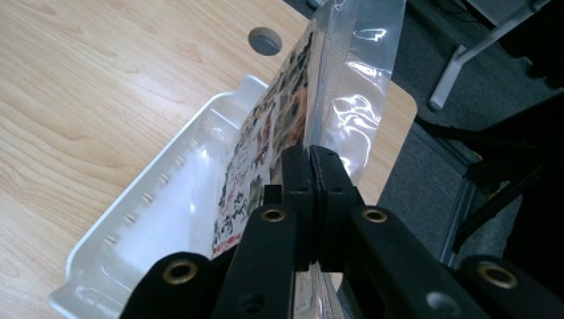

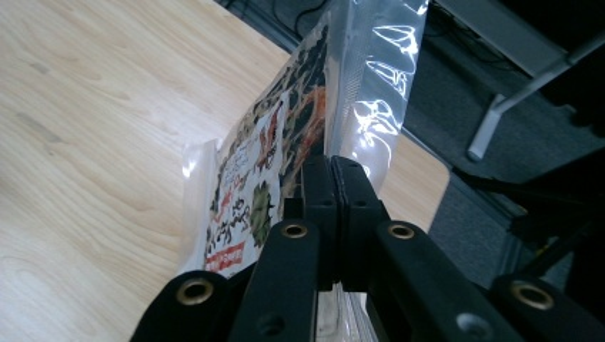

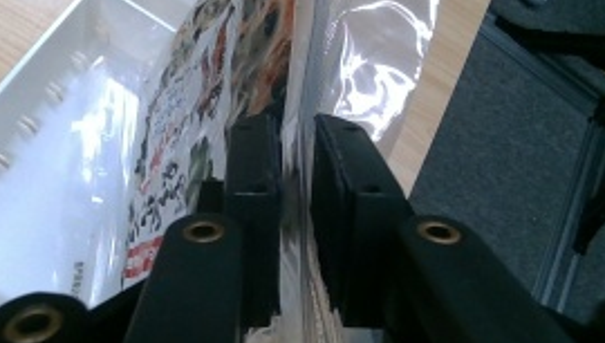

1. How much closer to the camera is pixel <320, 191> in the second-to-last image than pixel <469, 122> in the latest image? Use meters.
1.012 m.
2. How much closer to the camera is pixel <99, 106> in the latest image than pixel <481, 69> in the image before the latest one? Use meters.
1.302 m.
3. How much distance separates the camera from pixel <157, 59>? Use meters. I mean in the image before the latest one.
0.457 m.
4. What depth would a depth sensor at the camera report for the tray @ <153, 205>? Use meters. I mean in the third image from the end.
0.299 m.
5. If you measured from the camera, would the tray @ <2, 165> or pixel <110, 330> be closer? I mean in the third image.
Pixel <110, 330>.
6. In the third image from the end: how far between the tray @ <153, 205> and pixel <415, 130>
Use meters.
1.145 m.
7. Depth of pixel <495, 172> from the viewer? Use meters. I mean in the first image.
1.100 m.
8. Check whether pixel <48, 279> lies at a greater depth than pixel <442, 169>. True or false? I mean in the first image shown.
False.
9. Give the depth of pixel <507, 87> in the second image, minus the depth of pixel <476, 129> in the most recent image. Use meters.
0.489 m.
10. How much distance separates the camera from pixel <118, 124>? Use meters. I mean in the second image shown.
0.405 m.
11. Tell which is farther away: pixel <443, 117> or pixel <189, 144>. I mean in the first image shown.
Pixel <443, 117>.
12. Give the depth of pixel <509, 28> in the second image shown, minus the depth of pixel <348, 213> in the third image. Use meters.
1.184 m.
